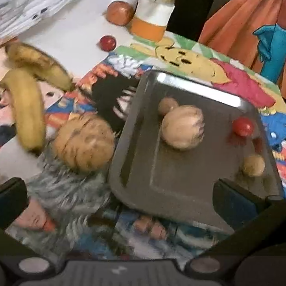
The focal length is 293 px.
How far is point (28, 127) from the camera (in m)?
0.267
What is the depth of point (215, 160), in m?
0.346
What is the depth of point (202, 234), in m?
0.249
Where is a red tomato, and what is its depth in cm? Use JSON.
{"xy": [242, 127], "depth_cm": 39.9}
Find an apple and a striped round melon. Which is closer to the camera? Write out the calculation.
Apple: at (120, 13), depth ≈ 67.7 cm
Striped round melon: at (182, 127), depth ≈ 32.7 cm
Compare the depths: 32.7 < 67.7
Closer: striped round melon
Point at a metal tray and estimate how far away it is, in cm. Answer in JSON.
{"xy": [156, 183], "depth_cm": 29.0}
